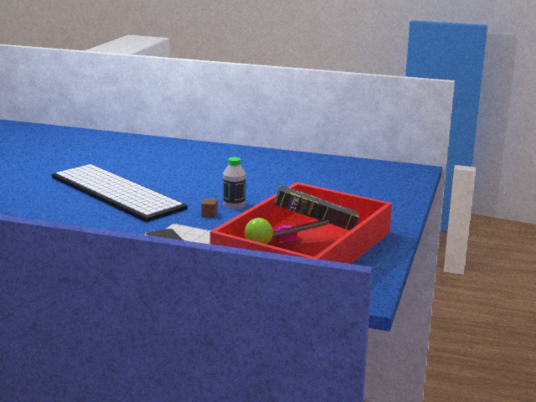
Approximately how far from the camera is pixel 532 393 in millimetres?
2903

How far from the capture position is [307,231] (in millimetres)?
1997

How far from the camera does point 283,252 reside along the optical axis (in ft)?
5.629

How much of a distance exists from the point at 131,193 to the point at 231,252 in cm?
99.7

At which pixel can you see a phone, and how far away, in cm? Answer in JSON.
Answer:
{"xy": [299, 228], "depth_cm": 186.6}

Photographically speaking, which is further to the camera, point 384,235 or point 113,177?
point 113,177

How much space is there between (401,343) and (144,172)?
1.016 meters

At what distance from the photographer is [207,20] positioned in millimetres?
4729

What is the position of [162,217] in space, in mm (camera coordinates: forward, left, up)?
(2071, 262, -40)

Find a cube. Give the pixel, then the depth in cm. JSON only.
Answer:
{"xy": [209, 208], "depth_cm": 207.0}

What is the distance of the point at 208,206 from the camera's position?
6.788ft

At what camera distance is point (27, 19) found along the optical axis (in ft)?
17.134

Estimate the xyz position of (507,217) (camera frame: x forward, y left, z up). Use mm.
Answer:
(4403, -1257, -86)

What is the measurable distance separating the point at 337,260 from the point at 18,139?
133.6 cm

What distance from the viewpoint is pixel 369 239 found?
190.6 centimetres

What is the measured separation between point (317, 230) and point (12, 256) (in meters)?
0.839

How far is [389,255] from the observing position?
1884mm

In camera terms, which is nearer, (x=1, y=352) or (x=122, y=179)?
(x=1, y=352)
